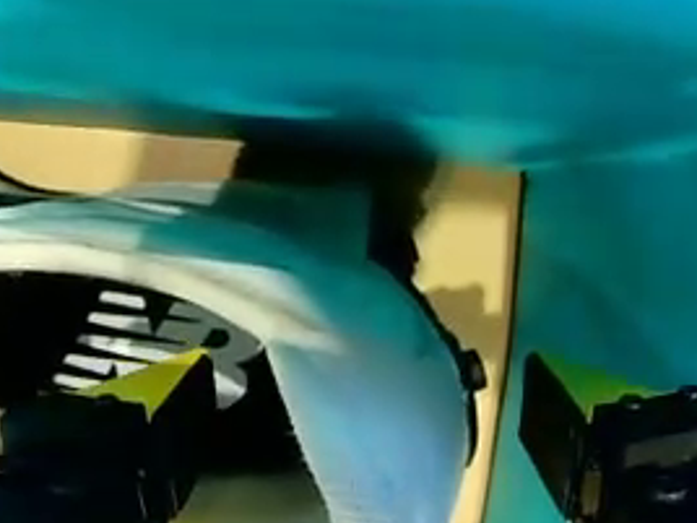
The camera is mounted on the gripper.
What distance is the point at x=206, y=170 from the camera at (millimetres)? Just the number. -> 170
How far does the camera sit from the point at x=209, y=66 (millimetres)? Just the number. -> 72
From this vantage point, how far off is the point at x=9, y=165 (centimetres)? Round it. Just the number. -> 17
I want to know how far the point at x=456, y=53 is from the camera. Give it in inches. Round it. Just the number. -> 2
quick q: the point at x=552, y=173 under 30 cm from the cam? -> yes
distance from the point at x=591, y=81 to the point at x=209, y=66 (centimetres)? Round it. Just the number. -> 5
